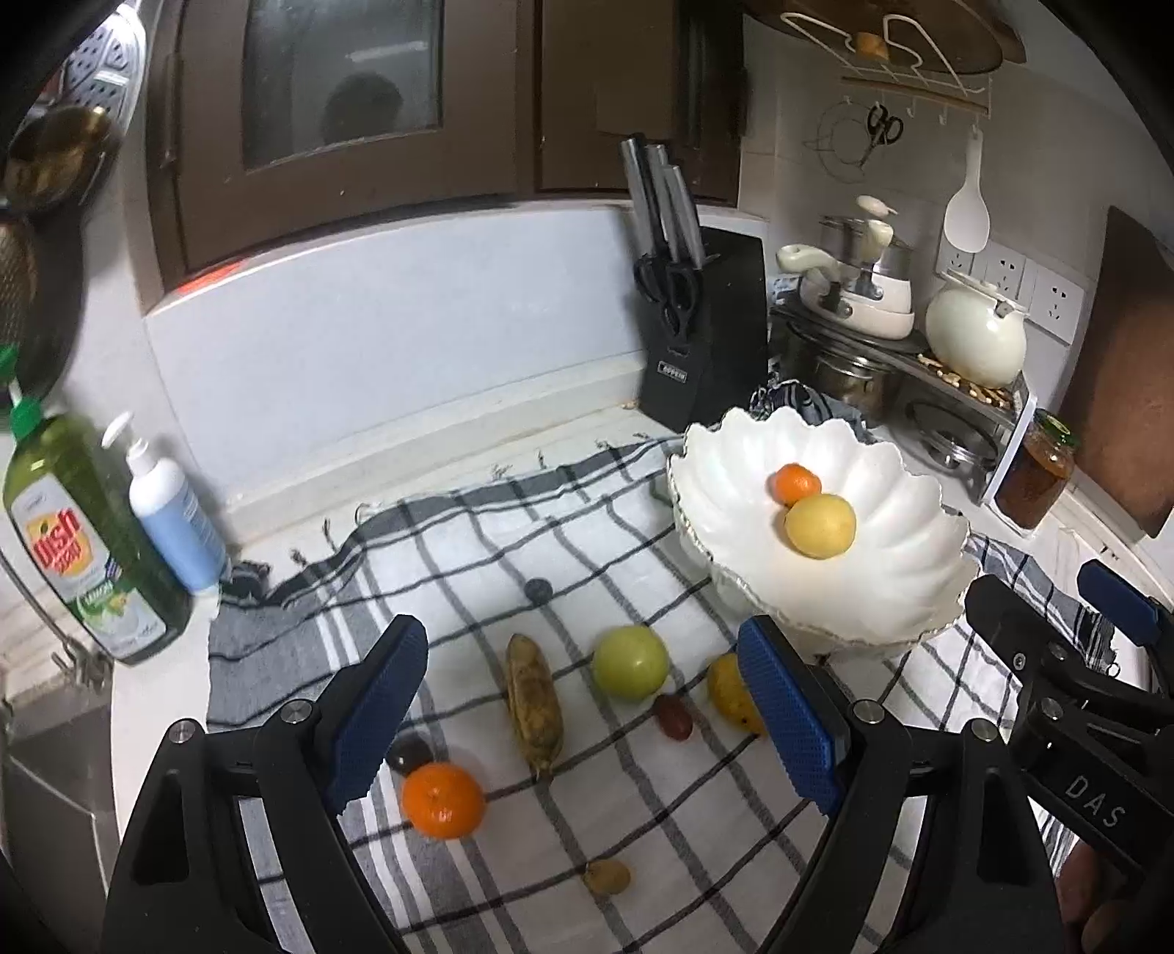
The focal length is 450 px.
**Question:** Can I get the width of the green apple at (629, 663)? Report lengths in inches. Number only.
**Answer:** 1.9

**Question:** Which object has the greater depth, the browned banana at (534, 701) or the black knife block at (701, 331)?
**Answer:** black knife block

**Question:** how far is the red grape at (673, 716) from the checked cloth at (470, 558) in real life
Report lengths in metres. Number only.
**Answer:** 0.205

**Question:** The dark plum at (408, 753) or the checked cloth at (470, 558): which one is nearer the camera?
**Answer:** dark plum

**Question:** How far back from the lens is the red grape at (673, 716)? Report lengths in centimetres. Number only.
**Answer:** 24.8

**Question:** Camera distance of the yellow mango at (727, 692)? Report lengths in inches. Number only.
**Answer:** 9.7

